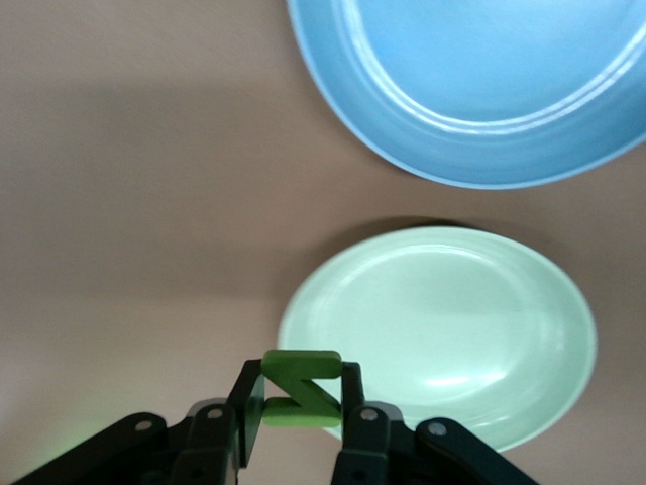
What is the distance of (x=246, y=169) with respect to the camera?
0.239 meters

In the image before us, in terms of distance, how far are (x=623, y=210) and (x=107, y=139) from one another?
0.310 metres

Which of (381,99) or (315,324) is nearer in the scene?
(381,99)

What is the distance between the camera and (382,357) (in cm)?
28.5

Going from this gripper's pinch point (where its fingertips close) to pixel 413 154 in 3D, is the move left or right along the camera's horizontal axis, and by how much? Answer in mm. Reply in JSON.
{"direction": "right", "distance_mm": 55}

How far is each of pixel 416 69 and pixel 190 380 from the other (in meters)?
0.292

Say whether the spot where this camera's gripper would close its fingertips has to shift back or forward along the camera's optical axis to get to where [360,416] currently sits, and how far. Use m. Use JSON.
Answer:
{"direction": "back", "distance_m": 0.048}

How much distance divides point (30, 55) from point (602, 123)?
0.312 metres

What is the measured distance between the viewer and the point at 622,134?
0.609ft

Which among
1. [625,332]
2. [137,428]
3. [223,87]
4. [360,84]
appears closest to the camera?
[137,428]

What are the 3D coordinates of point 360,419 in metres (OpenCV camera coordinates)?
(0.010, 0.051, 0.116)

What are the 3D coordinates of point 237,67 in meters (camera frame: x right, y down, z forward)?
(-0.049, -0.098, 0.213)

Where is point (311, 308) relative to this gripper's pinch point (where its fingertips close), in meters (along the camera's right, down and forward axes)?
(0.001, -0.022, 0.091)

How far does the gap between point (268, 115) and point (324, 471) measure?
1.045 ft

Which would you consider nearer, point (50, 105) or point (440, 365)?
point (50, 105)

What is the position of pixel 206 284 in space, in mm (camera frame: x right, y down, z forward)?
(-87, 27, 283)

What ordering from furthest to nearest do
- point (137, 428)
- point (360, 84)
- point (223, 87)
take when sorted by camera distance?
point (223, 87)
point (360, 84)
point (137, 428)

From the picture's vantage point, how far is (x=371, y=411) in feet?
0.391

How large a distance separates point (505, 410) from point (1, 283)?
40.0cm

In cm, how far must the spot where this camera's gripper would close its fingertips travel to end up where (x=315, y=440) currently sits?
21.0

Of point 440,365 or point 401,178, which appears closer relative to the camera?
point 401,178

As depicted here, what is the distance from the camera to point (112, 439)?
0.350ft

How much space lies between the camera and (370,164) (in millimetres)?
228

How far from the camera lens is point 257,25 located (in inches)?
8.00

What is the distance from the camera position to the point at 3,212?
277 mm

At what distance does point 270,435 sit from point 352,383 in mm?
248

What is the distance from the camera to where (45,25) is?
21.6cm
